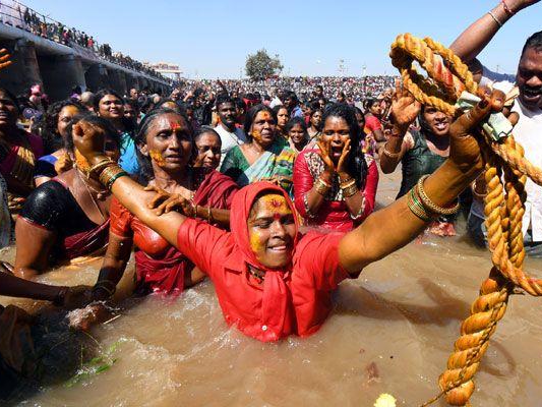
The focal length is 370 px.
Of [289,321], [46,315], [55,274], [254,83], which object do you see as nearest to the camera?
[289,321]

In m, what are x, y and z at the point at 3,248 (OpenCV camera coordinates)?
(-2.66, 0.45, 3.93)

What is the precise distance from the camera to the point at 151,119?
2891mm

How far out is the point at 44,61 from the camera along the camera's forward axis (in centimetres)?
2401

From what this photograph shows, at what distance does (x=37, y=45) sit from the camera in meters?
19.5

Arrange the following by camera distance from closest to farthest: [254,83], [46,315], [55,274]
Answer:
1. [46,315]
2. [55,274]
3. [254,83]

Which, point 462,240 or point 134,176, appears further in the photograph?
point 462,240

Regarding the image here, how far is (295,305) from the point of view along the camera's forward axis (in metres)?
2.02

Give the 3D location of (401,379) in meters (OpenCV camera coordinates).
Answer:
(0.70, 0.94, 1.95)

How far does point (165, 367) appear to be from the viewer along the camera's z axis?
223 centimetres

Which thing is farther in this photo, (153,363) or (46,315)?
(46,315)

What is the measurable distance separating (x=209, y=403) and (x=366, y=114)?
10.2 meters

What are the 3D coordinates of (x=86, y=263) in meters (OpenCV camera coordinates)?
(-1.58, 0.51, 3.35)

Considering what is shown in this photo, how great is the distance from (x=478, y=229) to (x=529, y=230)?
585 mm

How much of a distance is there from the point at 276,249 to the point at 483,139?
117cm

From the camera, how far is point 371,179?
335 cm

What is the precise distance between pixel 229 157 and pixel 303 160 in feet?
4.39

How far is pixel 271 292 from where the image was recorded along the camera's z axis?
6.30 feet

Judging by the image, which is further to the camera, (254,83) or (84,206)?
(254,83)

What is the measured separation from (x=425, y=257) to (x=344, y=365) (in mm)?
1847

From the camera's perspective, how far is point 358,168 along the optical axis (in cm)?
340

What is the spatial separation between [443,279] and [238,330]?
182 centimetres

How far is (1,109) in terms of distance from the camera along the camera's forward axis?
435 centimetres
